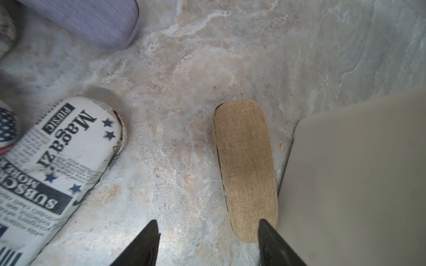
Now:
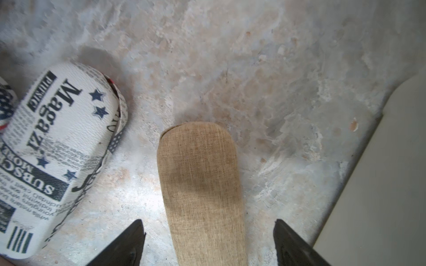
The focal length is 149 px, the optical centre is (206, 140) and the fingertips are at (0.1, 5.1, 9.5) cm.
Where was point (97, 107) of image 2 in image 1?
[107, 131]
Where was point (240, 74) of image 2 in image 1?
[210, 112]
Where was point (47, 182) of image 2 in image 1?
[51, 196]
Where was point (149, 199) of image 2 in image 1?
[138, 212]
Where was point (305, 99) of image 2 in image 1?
[251, 129]
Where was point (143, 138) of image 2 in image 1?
[136, 157]
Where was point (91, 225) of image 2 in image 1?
[73, 247]
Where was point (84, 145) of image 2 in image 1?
[92, 162]
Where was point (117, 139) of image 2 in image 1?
[116, 158]
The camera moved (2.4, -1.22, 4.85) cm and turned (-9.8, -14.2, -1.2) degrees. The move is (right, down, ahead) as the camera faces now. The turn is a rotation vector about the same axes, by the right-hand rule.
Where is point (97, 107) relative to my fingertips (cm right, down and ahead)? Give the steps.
Match in image 1: (107, 131)
Lens distortion: small
Without the rotation = (107, 131) rotated by (9.8, 14.2, 1.2) degrees = (152, 106)
Shift in x = 152 - 97 = 55 px
Pixels from centre = 152 - 206 = -54 px
Depth = (focal length * move right - pixels from centre * move ahead) / shift = (149 * 2.4 - (-54) * 4.85) / 55 = (357.6 - (-261.9)) / 55 = 619.5 / 55 = 11.3 cm
Right of the camera = (x - centre x) * depth / focal length = (97 - 206) * 11.3 / 149 = -8.3 cm
Down from the camera = (y - centre y) * depth / focal length = (107 - 140) * 11.3 / 149 = -2.5 cm
Offset = (right, down, depth) - fingertips = (-8.3, -2.5, 11.3) - (0.1, 5.1, 9.5) = (-8.4, -7.6, 1.8) cm
Is that point where the fingertips would close? no
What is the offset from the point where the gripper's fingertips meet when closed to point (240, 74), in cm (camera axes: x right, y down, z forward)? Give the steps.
Match in image 1: (210, 112)
Lens distortion: small, but non-square pixels can throw off triangulation
Depth: about 13.4 cm
Right of the camera: about 3.1 cm
Down from the camera: about -5.6 cm
Offset = (right, down, depth) - fingertips = (3.1, -5.6, 13.4) - (0.1, 5.1, 9.5) = (3.0, -10.7, 3.9) cm
Is that point where the fingertips would close? no
